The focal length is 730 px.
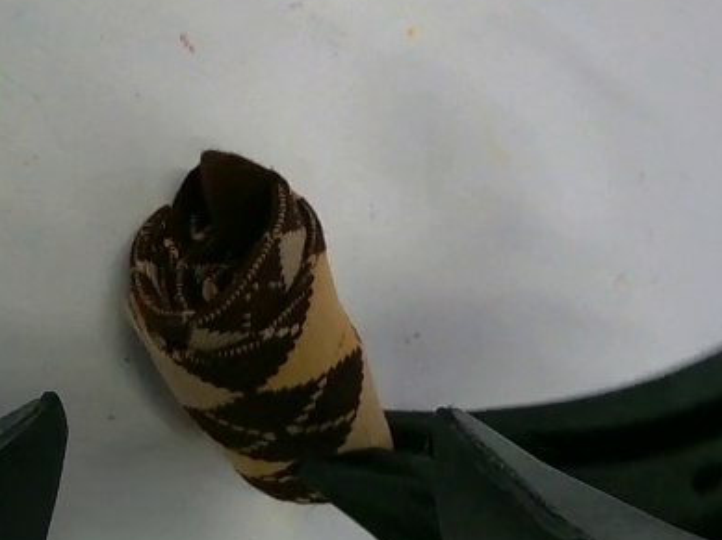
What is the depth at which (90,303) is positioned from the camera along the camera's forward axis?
0.199 m

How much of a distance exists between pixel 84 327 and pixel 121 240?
1.09 inches

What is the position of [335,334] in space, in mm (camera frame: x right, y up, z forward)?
(-7, -17, 187)

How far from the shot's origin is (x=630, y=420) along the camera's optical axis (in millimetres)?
173

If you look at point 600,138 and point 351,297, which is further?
point 600,138

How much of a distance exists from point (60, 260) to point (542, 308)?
0.256 m

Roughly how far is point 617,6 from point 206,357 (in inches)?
13.96

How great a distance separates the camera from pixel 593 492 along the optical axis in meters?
0.101

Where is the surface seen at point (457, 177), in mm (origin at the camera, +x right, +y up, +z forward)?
(41, 39, 325)

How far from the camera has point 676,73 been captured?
49.4 cm

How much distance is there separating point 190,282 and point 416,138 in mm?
146

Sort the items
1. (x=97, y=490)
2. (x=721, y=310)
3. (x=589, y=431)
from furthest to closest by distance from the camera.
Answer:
(x=721, y=310), (x=97, y=490), (x=589, y=431)

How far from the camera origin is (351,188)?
277mm

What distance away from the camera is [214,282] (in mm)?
188

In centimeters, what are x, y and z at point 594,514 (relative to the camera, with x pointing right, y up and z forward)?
(2.9, -3.1, 9.2)

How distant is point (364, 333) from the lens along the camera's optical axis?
0.927 feet

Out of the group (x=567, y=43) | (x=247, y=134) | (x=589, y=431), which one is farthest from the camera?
(x=567, y=43)

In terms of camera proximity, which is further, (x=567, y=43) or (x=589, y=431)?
(x=567, y=43)

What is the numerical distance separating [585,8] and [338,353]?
294 mm

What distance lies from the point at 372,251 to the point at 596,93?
19.9cm

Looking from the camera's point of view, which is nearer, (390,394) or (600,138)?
(390,394)

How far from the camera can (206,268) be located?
191mm

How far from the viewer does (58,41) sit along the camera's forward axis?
19.3 cm
